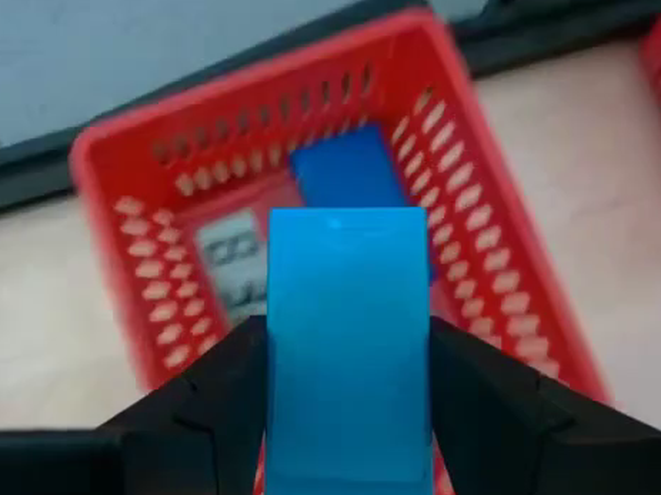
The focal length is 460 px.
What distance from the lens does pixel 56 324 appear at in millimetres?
173

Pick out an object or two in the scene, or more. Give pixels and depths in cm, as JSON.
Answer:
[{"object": "darker blue block", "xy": [353, 167], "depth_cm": 17.0}, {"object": "bright blue block", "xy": [349, 333], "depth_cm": 9.4}]

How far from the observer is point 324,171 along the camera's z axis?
0.17 metres

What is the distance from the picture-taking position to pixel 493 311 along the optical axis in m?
0.15

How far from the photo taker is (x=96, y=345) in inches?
6.81

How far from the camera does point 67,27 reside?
104.5 centimetres

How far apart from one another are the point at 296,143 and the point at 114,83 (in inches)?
41.44

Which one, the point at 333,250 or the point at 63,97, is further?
the point at 63,97

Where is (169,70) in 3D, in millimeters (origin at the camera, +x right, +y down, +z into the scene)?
(-374, -410, 1047)

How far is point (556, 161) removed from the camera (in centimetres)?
18.8

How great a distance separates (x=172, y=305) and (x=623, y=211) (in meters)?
0.17

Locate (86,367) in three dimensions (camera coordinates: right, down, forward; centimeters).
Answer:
(-9.4, 4.6, 17.2)

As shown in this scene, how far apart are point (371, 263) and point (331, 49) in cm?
6.9

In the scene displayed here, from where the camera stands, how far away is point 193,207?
0.17 meters

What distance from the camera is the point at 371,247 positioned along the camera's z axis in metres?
0.10

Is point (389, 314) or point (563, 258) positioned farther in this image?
point (563, 258)

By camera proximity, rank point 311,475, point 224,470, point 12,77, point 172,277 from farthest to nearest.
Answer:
point 12,77
point 172,277
point 311,475
point 224,470

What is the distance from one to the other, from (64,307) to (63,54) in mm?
1113
